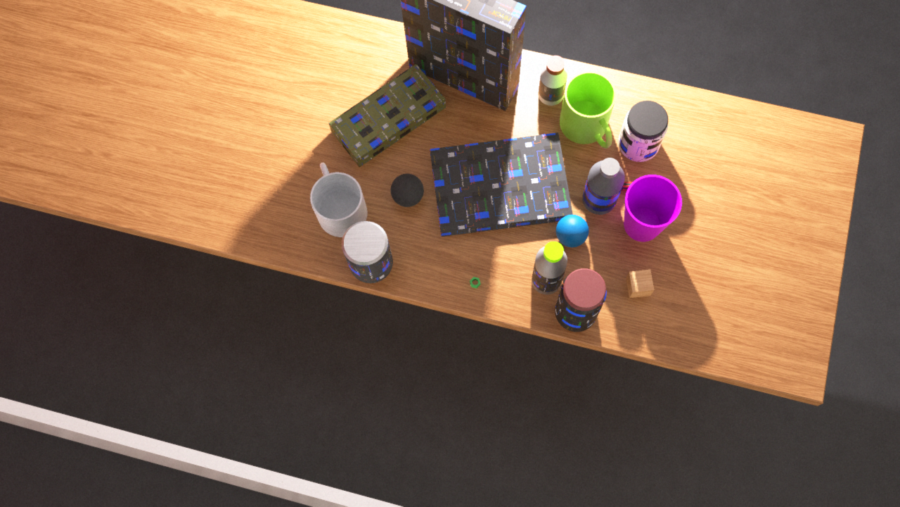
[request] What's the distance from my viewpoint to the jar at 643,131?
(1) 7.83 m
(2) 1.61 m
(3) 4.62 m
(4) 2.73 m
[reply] (2) 1.61 m
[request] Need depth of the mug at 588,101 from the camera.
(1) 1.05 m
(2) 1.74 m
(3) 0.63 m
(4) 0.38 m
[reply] (2) 1.74 m
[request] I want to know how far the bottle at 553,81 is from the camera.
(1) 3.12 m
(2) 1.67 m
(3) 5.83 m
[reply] (2) 1.67 m
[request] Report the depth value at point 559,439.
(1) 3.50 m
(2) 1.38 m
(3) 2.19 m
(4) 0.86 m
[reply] (3) 2.19 m
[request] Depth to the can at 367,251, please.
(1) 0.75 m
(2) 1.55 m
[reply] (2) 1.55 m
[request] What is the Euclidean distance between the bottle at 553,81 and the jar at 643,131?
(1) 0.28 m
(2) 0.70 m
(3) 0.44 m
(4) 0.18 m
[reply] (4) 0.18 m
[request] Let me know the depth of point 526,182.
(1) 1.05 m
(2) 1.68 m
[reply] (2) 1.68 m
